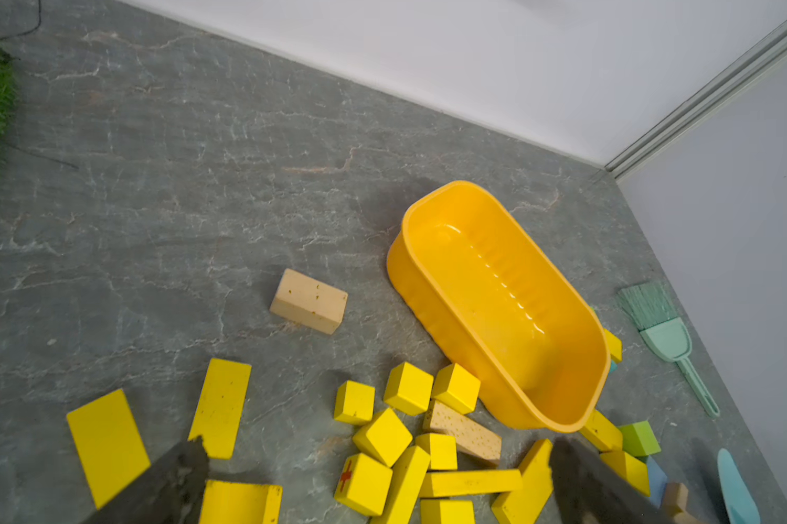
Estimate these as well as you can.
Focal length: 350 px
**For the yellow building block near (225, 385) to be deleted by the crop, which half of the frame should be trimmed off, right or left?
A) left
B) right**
A)

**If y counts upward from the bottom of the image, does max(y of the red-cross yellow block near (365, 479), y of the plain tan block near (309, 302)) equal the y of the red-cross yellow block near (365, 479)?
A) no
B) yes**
A)

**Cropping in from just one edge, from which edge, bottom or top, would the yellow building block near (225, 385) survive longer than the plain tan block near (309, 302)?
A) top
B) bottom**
A)

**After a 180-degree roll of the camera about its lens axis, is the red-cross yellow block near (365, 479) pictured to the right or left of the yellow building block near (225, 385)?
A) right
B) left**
B)

